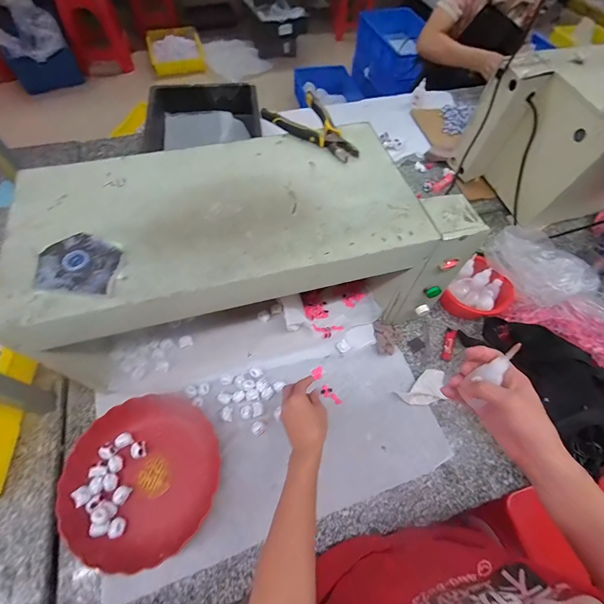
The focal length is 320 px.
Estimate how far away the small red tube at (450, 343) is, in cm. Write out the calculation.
Edge pixels: (451, 329), (446, 361)
Actual span parallel to the image plane ≈ 7.1 cm
Span in pixels = sqrt((451 - 446)^2 + (361 - 329)^2) = 32 px
Depth = focal length * actual span / span in pixels = 320 * 7.1 / 32 = 71.0 cm
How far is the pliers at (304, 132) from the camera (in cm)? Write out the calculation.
Edge pixels: (261, 109), (348, 159)
Actual span parallel to the image plane ≈ 17.6 cm
Span in pixels = sqrt((348 - 261)^2 + (159 - 109)^2) = 100 px
Depth = focal length * actual span / span in pixels = 320 * 17.6 / 100 = 56.3 cm
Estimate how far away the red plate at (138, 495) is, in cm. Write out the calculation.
Edge pixels: (134, 397), (134, 573)
Actual span parallel to the image plane ≈ 29.4 cm
Span in pixels = 573 - 397 = 176 px
Depth = focal length * actual span / span in pixels = 320 * 29.4 / 176 = 53.5 cm
